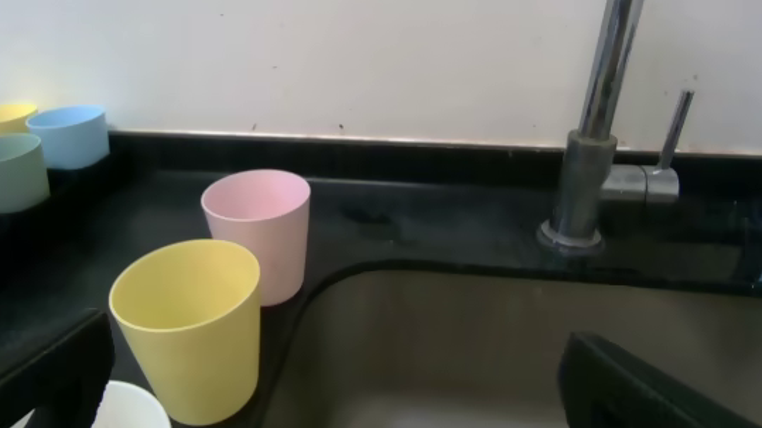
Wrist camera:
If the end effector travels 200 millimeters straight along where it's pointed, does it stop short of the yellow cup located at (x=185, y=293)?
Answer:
No
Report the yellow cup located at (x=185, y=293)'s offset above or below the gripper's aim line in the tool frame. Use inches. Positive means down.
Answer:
4.5
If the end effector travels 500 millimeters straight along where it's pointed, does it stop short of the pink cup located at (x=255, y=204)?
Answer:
No
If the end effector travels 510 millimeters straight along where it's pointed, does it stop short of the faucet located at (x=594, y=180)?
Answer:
No
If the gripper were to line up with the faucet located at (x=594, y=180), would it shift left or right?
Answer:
right
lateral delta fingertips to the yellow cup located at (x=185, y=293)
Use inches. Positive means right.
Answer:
-3.6
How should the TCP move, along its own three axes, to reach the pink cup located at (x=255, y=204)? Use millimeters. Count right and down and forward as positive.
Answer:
(-66, 108, 229)
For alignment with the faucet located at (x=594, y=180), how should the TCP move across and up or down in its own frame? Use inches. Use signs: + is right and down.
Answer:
(7.9, 3.9)
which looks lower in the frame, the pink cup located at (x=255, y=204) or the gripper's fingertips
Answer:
The gripper's fingertips
